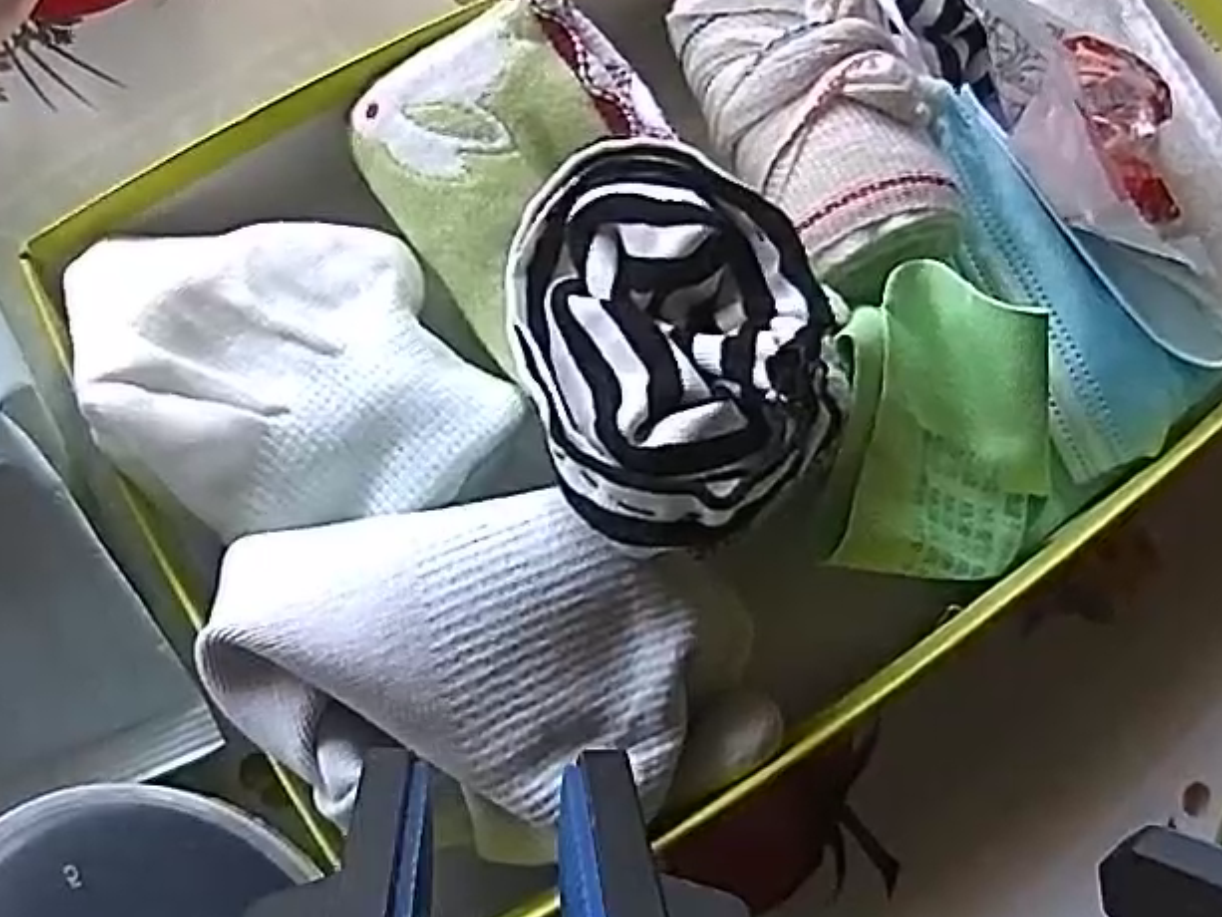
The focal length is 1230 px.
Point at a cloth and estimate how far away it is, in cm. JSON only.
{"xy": [264, 377], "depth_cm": 20.8}
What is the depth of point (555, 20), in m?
0.228
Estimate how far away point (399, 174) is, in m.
0.230
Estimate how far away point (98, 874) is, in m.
0.162
